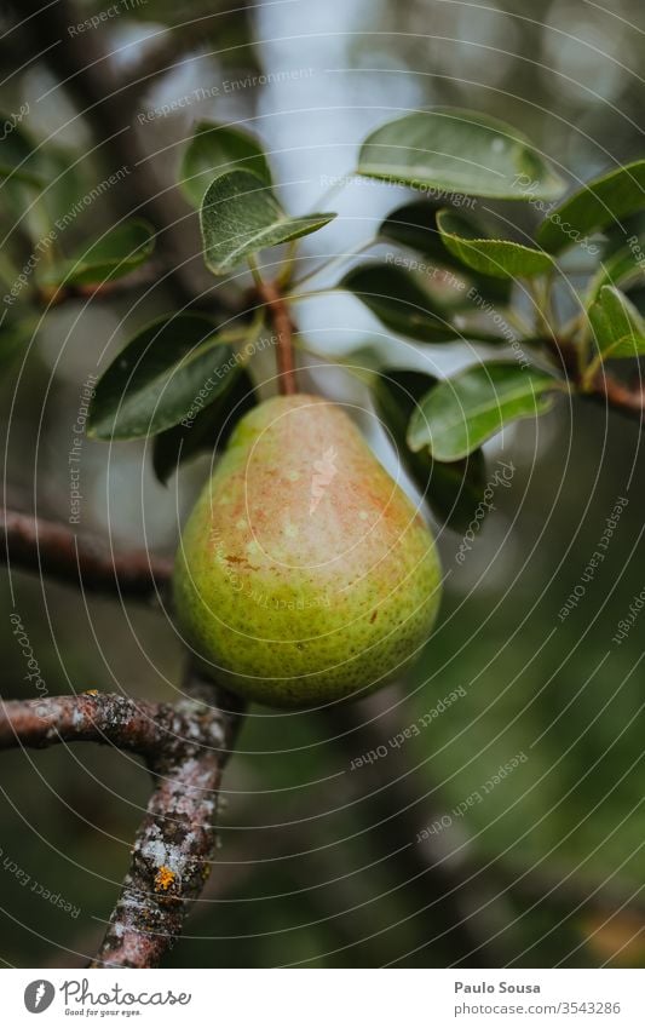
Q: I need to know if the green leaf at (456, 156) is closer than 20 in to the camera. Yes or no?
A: Yes
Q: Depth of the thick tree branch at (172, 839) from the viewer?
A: The thick tree branch at (172, 839) has a depth from the camera of 11.4 in.
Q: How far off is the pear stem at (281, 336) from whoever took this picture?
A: The distance from the camera to the pear stem at (281, 336) comes out to 13.5 in.
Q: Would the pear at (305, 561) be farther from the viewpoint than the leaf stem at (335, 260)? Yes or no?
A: No
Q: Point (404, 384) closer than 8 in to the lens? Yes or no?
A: No
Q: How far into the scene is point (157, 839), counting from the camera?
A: Point (157, 839) appears at a camera distance of 11.3 in.
